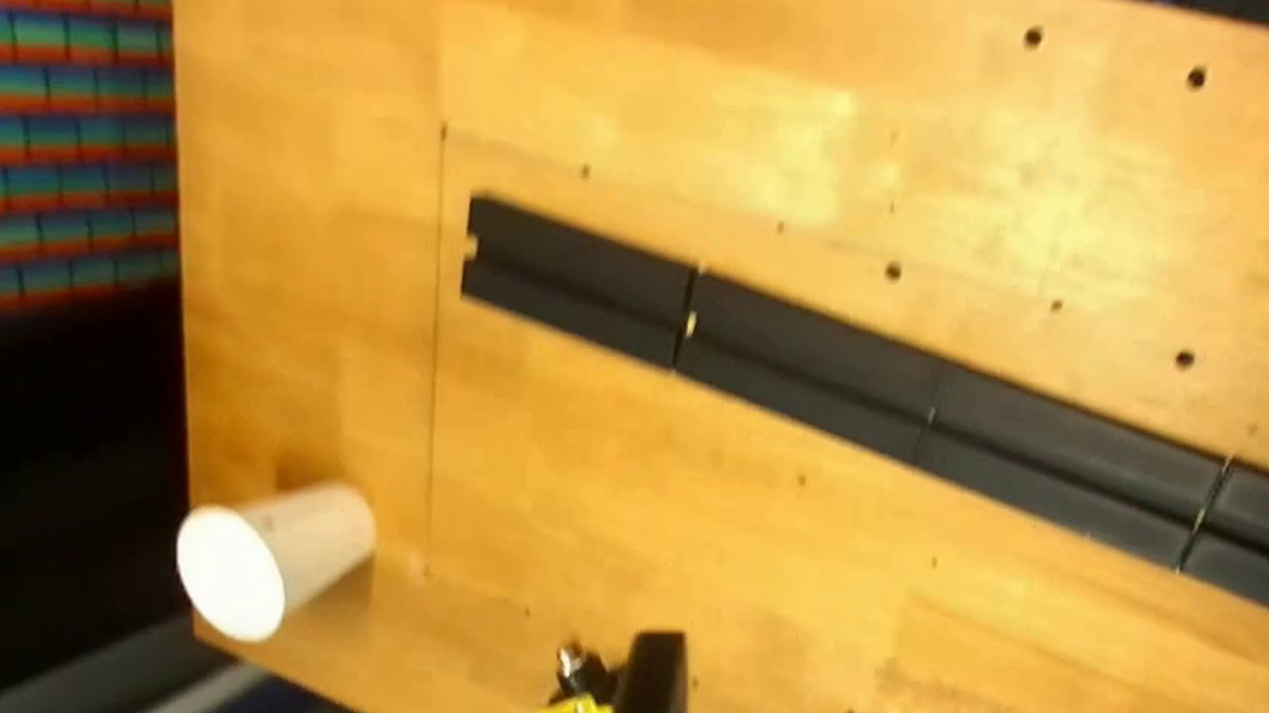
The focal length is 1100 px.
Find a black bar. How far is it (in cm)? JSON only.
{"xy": [721, 368], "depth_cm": 66.3}
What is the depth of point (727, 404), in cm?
67.7
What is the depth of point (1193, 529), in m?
0.588
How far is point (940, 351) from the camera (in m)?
0.613
